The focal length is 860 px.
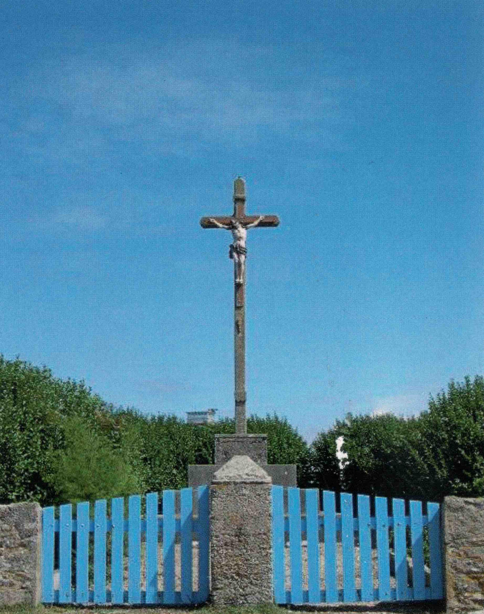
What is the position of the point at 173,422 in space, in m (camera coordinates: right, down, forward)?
(-1.53, 2.59, 19.38)

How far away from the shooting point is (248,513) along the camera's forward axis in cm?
861

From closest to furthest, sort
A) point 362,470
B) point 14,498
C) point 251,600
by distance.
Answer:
1. point 251,600
2. point 14,498
3. point 362,470

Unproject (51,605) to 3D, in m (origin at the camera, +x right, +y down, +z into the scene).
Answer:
(-1.96, 3.06, 8.84)

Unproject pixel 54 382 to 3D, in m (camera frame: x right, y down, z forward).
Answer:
(-3.09, 1.24, 14.24)

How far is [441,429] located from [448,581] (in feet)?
12.4

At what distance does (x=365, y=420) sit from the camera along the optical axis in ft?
57.6

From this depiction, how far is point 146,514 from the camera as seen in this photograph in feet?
29.1

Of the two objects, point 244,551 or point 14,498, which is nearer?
point 244,551

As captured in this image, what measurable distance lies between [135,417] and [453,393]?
8.79 m

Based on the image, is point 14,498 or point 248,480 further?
point 14,498

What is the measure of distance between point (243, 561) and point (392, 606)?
175cm

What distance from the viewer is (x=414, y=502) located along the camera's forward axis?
8938mm

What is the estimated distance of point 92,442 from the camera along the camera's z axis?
36.6 ft

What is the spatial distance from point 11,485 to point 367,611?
18.9ft

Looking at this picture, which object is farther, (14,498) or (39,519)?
(14,498)

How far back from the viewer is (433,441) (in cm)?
1238

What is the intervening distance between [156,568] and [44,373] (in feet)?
19.4

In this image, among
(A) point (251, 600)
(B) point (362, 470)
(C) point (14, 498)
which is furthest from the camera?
(B) point (362, 470)

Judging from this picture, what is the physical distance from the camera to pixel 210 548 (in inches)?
341

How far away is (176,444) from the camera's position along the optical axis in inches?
721

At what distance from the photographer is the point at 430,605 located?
29.5 ft

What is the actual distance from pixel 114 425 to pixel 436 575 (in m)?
6.98
